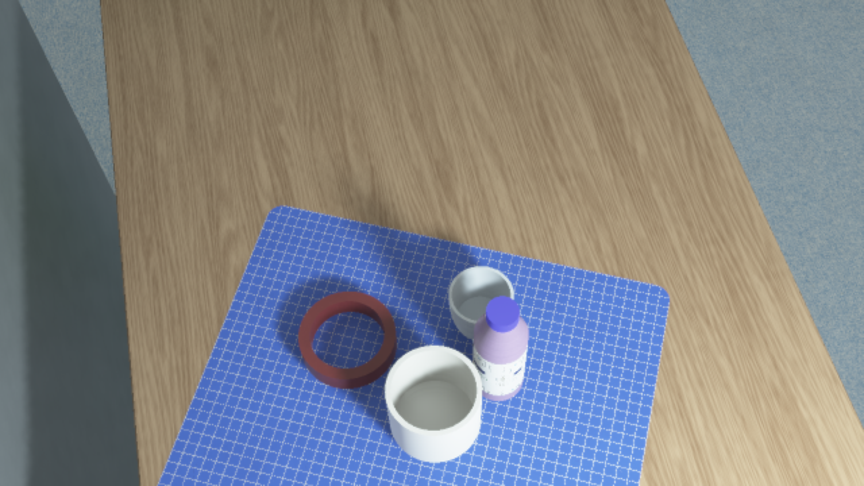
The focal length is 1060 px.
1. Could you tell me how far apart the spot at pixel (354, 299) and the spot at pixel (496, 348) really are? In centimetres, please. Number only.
19.3
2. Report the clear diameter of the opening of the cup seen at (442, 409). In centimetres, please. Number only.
8.1
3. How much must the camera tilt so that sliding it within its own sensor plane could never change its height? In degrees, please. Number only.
31
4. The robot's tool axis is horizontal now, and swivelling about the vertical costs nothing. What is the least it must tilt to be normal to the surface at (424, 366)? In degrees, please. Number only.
0
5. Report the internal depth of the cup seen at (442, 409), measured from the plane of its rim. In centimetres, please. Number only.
7.0
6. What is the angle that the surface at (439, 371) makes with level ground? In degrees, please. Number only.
90
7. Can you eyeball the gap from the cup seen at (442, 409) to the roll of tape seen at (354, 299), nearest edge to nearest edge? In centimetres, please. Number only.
2.6
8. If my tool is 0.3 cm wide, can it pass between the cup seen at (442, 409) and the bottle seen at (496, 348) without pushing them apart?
yes
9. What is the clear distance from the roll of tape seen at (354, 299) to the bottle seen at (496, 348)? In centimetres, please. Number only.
8.2
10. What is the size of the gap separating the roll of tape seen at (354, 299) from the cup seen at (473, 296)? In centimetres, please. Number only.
5.8
